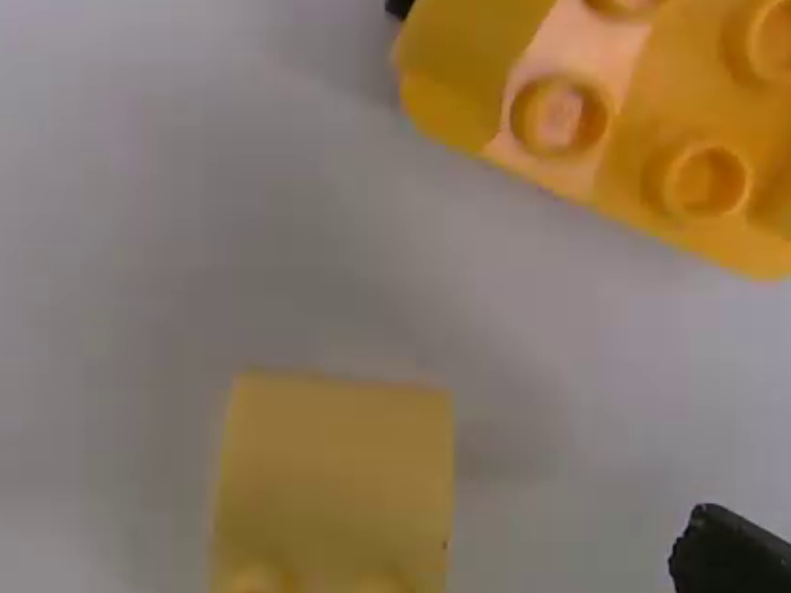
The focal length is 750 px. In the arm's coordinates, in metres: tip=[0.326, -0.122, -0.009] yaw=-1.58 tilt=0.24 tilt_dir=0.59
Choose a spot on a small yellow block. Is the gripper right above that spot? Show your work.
Small yellow block: at (338, 468)
Where the gripper would land: (313, 544)
Offset right in the image ≈ 0.003 m
Offset up in the image ≈ 0.010 m
Image right, in the arm's axes = (cos(yaw), sin(yaw)) = (cos(-1.58), sin(-1.58)) = (-0.009, -1.000)
Image up, in the arm's axes = (-sin(yaw), cos(yaw)) = (1.000, -0.009)
Move = offset right · image right + offset up · image up = 0.003 · (-0.009, -1.000) + 0.010 · (1.000, -0.009) = (0.010, -0.003) m
Target = tip + move = (0.326, -0.122) + (0.010, -0.003) = (0.336, -0.125) m
Distance to move = √(0.010² + (-0.003)²) = 0.010 m
Lined up (within 0.02 m)? 0.010 < 0.02, so yes
